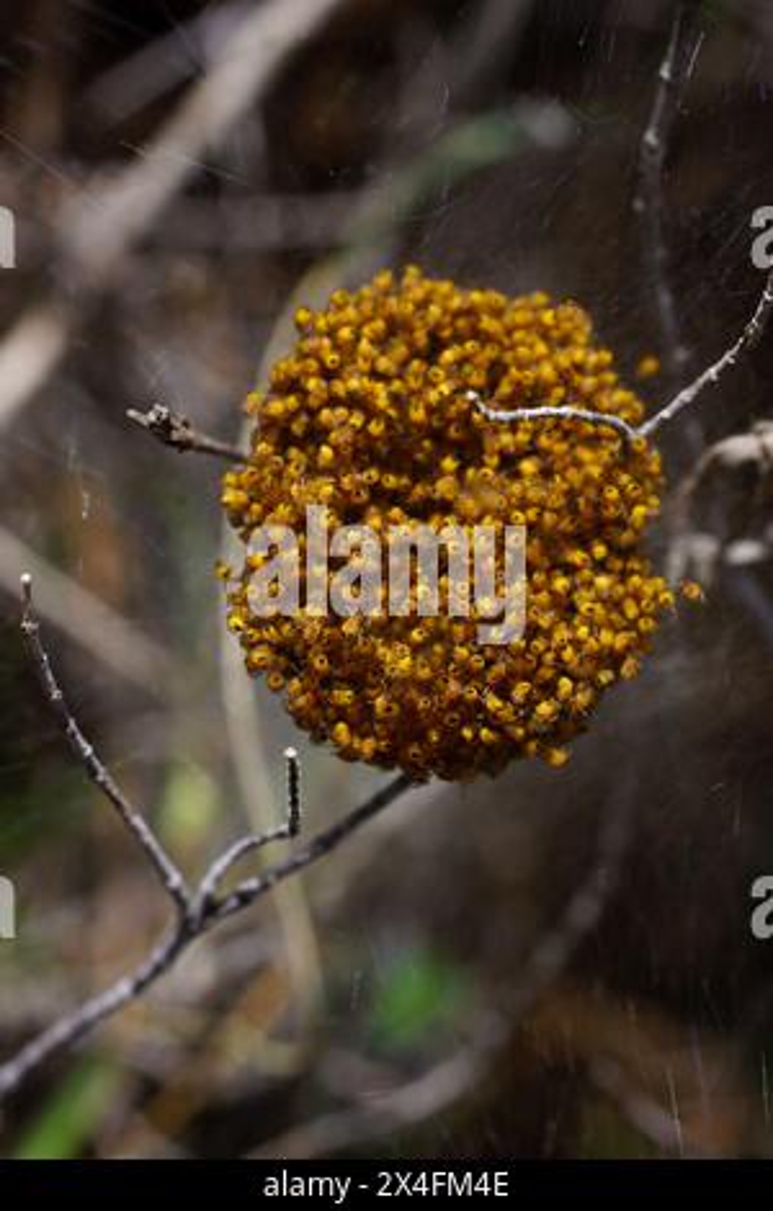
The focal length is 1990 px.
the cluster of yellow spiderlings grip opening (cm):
2.4
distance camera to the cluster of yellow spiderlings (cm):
11.5
